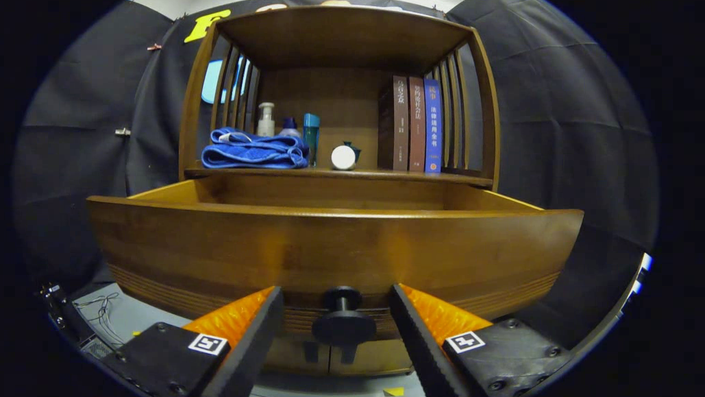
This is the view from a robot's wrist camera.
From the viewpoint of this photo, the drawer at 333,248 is 13 cm away.
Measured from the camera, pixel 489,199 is 31 cm away.
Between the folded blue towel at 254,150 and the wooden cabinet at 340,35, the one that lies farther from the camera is the wooden cabinet.
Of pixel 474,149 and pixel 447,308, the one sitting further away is pixel 474,149.
